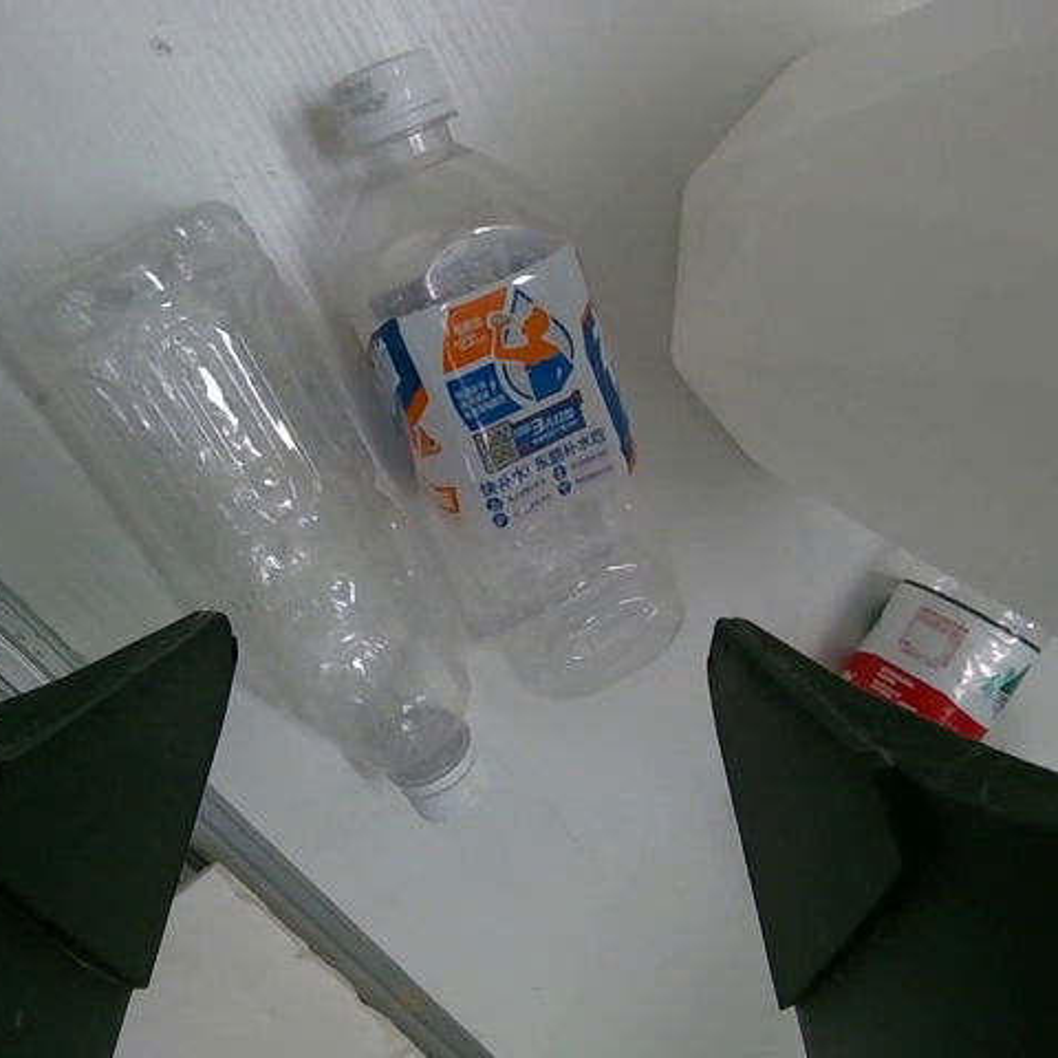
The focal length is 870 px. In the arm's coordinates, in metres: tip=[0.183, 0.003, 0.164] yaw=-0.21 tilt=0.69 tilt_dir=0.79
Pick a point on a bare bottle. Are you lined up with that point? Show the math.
Bare bottle: at (250, 508)
Spot straight below the gripper: (328, 486)
Offset right in the image ≈ -0.022 m
Offset up in the image ≈ -0.003 m
Image right, in the arm's axes = (cos(yaw), sin(yaw)) = (cos(-0.21), sin(-0.21)) = (0.978, -0.208)
Image up, in the arm's axes = (-sin(yaw), cos(yaw)) = (0.208, 0.978)
Move = offset right × image right + offset up × image up = -0.022 × (0.978, -0.208) + (-0.003) × (0.208, 0.978) = (-0.022, 0.002) m
New position = tip + move = (0.183, 0.003) + (-0.022, 0.002) = (0.161, 0.005) m
Length of the move = √((-0.022)² + 0.002²) = 0.022 m
Lined up (within 0.02 m)? 0.022 ≥ 0.02, so no
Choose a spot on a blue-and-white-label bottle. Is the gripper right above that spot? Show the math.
Blue-and-white-label bottle: at (505, 419)
Spot straight below the gripper: (328, 486)
Offset right in the image ≈ 0.047 m
Offset up in the image ≈ 0.017 m
Image right, in the arm's axes = (cos(yaw), sin(yaw)) = (cos(-0.21), sin(-0.21)) = (0.978, -0.208)
Image up, in the arm's axes = (-sin(yaw), cos(yaw)) = (0.208, 0.978)
Move = offset right × image right + offset up × image up = 0.047 × (0.978, -0.208) + 0.017 × (0.208, 0.978) = (0.050, 0.007) m
New position = tip + move = (0.183, 0.003) + (0.050, 0.007) = (0.233, 0.010) m
Length of the move = √(0.050² + 0.007²) = 0.050 m
Lined up (within 0.02 m)? 0.050 ≥ 0.02, so no
